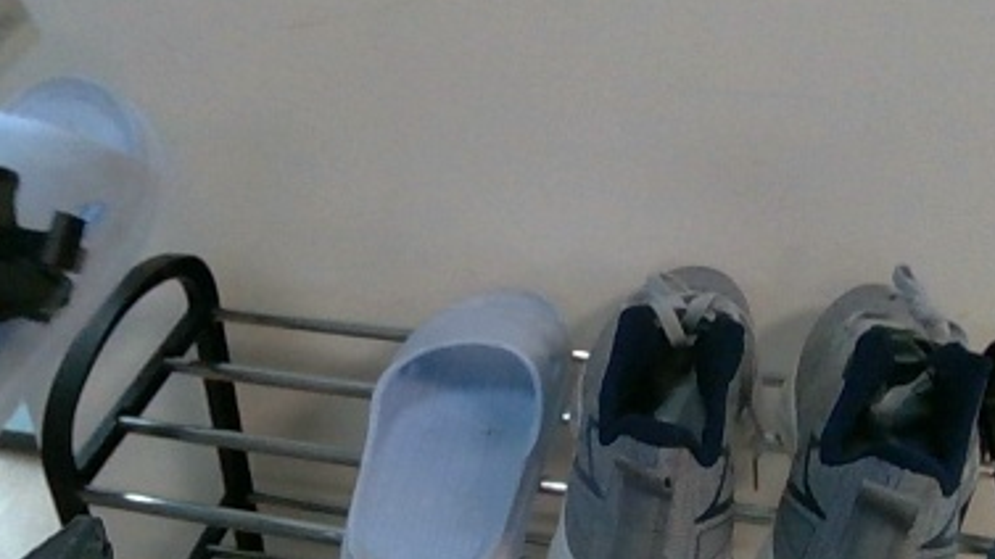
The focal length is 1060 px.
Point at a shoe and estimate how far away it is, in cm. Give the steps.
Location: (640, 552)
Opposite edges: (574, 461), (732, 476)
Size in the image = sqrt((732 - 574)^2 + (476 - 461)^2) = 159 px
Real size: about 6.8 cm
Distance from the camera = focal length * real size / size in the image = 1060 * 6.8 / 159 = 45.3 cm
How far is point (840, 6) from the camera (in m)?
0.528
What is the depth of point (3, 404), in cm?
37.9
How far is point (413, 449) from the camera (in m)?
0.537
